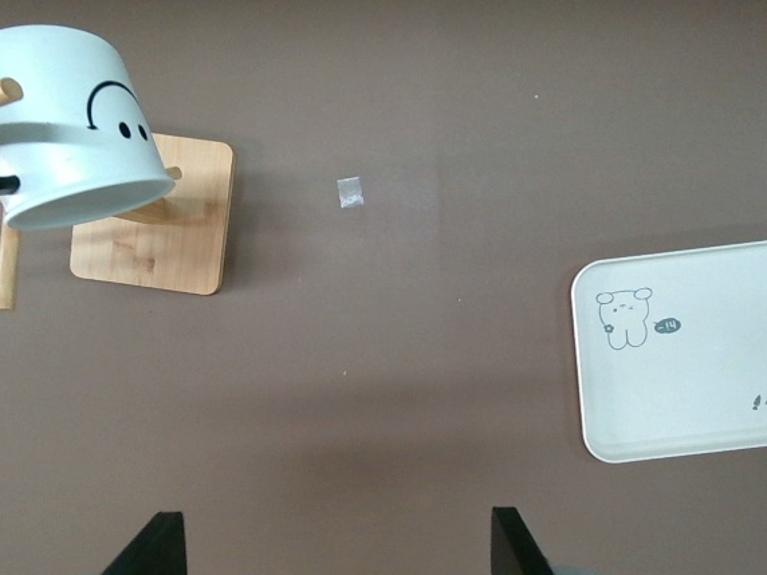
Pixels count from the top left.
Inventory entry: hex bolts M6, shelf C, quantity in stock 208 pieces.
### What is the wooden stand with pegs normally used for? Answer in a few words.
Hanging mugs or cups

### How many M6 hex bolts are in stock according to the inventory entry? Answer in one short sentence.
There are 208 pieces in stock.

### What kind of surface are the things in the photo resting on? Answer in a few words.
A plain brown surface

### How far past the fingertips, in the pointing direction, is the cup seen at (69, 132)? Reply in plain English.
123 millimeters in the pointing direction.

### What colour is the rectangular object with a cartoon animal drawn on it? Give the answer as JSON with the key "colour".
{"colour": "white"}

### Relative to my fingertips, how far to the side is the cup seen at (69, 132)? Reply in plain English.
Estimate: 152 millimeters to the left.

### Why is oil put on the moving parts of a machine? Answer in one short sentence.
Oil reduces friction and wear between the moving parts.

